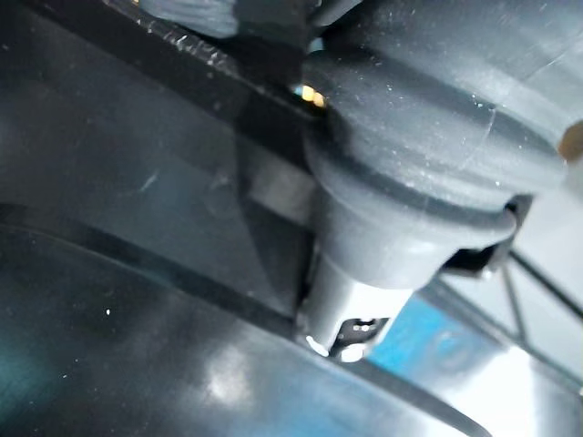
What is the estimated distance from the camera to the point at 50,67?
0.102 m

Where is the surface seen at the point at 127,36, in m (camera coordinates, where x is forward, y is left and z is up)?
(0.092, 0.058, 0.065)

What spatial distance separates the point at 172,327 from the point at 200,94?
10.1 cm

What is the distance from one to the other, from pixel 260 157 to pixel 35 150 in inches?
3.77

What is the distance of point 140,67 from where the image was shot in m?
0.097

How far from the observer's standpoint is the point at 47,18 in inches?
3.84

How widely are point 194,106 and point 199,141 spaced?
12 millimetres

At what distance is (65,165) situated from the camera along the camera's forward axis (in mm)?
114

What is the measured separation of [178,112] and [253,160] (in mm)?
33

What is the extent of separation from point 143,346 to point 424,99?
0.147 metres

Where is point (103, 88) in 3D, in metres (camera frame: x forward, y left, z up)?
(0.103, 0.074, 0.052)

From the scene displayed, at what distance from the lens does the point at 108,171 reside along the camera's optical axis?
11.4 centimetres

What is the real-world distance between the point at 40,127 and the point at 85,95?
0.026m

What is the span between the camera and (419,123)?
2.34 inches

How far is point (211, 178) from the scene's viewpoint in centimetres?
11.2

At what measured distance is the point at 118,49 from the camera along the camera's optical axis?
3.78 inches

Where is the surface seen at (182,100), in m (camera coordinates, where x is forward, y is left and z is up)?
(0.102, 0.043, 0.047)

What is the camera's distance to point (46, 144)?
11.2cm
